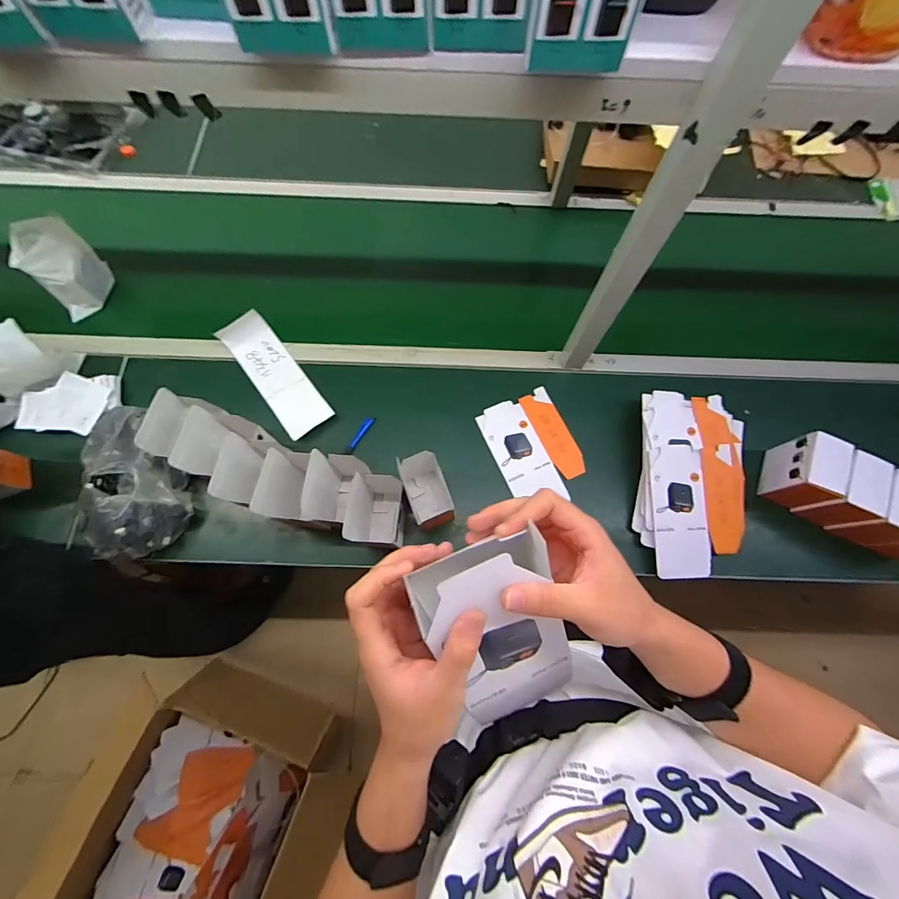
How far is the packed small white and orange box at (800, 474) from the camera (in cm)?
71.1
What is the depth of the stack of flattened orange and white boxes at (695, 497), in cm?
72.7
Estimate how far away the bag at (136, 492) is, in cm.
70.2
